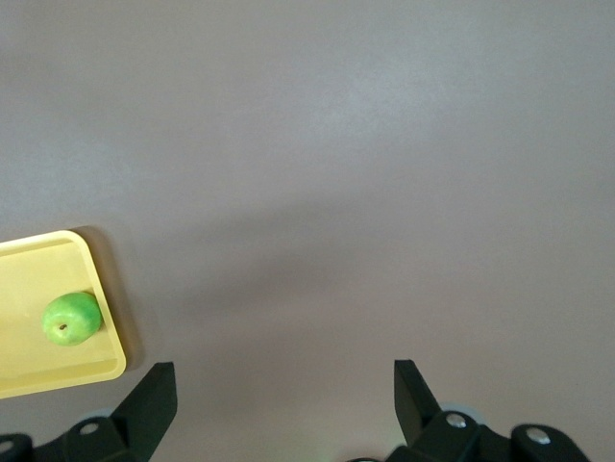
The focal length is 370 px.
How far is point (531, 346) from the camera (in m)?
0.603
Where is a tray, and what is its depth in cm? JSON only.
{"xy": [50, 265], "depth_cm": 61.3}
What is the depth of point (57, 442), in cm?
10.3
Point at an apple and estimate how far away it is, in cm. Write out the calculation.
Location: (71, 318)
Opposite edges: (60, 296), (82, 341)
Size in the image = √((82 - 60)² + (341 - 296)²) = 50 px
Physical size ≈ 7.8 cm
Distance from the camera = focal length · physical size / size in the image = 370 · 7.8 / 50 = 57.7 cm
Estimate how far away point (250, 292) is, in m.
0.609
